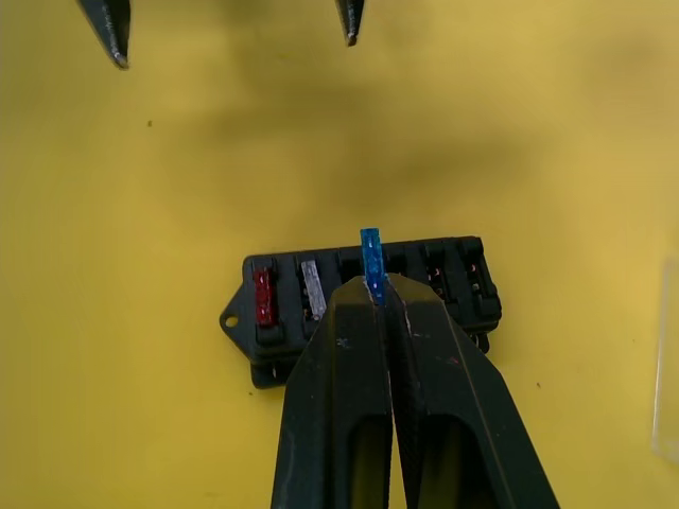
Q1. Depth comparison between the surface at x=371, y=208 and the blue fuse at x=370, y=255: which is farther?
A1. the surface at x=371, y=208

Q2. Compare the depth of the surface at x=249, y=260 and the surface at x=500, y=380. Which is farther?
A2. the surface at x=249, y=260

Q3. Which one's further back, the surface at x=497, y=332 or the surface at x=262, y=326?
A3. the surface at x=497, y=332

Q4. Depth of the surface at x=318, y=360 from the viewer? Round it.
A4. ~7 cm

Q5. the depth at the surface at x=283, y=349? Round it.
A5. ~14 cm

